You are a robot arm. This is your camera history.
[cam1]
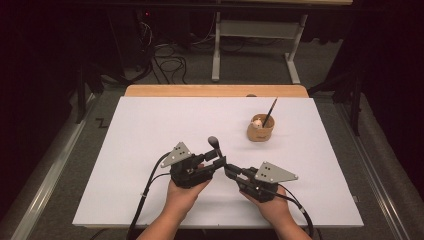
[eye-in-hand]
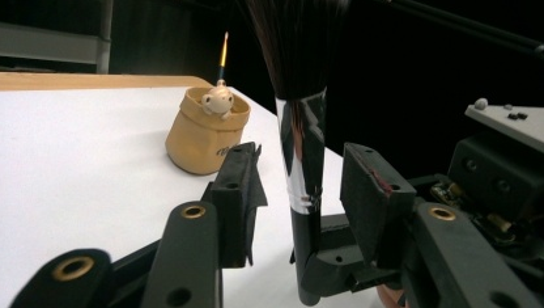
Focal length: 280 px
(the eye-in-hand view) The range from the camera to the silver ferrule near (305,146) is 8.9 cm.
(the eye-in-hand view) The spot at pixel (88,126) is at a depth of 32.3 cm.
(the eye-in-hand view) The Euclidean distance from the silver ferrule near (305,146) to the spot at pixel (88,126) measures 32.2 cm.
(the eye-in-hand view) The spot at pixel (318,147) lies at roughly 9.2 cm from the camera.
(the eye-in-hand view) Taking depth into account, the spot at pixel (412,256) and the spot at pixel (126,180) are 26.8 cm apart.
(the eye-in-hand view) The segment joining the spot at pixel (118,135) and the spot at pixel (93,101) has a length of 8.5 cm.
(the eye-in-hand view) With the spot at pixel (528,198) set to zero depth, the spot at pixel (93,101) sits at 24.2 cm.
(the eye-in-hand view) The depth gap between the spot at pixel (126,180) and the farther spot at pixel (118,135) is 5.6 cm.
